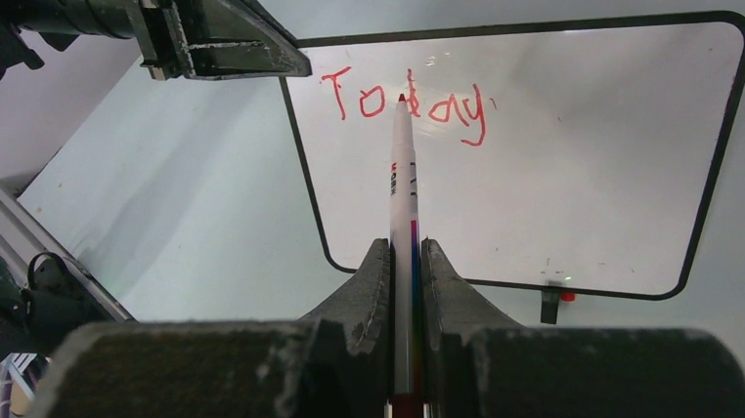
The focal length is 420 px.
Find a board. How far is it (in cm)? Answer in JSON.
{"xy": [575, 112], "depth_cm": 26.1}
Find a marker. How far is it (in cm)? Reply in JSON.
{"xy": [405, 251], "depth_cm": 12.8}
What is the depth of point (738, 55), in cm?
22.1
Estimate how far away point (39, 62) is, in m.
0.284
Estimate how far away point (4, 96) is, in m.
0.569
